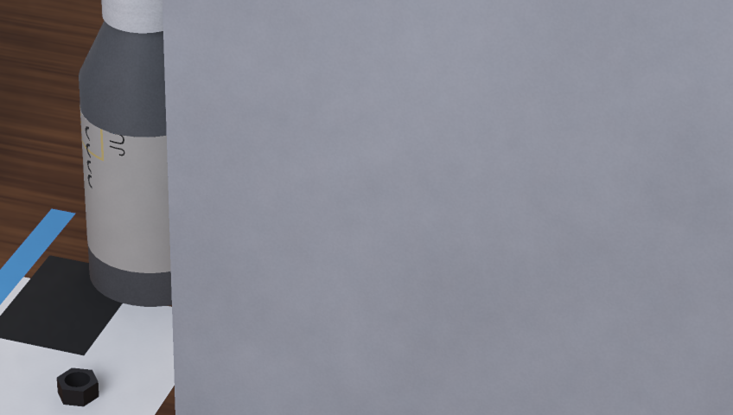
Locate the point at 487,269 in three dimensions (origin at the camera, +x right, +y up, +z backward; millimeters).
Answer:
(34, -17, -620)

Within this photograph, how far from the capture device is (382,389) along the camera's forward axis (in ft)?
2.152

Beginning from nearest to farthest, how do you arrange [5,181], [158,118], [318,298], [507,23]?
[507,23]
[318,298]
[158,118]
[5,181]

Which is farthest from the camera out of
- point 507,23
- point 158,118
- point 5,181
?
point 5,181

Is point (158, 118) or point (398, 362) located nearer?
point (398, 362)

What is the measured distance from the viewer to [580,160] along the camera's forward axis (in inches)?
23.25

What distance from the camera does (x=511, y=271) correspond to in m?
0.617

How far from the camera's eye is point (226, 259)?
654 mm

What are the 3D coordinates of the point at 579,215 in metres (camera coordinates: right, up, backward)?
(0.058, -0.002, -0.599)

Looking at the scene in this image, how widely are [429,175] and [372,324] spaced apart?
57mm

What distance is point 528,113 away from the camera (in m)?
0.589

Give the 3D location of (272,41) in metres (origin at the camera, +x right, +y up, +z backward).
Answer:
(-0.026, 0.046, -0.609)

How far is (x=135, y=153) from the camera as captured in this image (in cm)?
77.6

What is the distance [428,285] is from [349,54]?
74 millimetres

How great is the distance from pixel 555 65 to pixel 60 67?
0.431 m

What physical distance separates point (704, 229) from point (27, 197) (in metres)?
0.366

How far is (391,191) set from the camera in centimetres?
61.9

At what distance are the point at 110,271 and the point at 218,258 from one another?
0.161 metres

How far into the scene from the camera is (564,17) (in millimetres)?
571

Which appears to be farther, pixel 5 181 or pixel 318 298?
pixel 5 181

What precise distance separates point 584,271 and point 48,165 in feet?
1.138

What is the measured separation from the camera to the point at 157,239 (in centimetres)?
79.5
